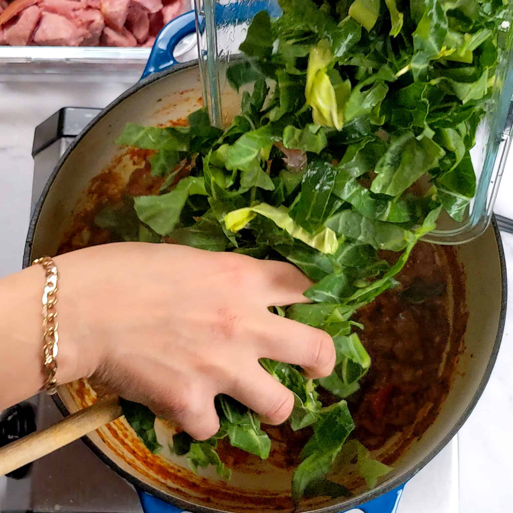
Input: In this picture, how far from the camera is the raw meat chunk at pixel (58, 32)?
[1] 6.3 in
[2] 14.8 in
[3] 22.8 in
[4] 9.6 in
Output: [3] 22.8 in
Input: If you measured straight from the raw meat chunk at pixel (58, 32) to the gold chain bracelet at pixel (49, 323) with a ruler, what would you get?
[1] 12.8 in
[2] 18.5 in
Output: [1] 12.8 in
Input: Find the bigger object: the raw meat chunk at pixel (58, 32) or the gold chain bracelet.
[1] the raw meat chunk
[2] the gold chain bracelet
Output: [2] the gold chain bracelet
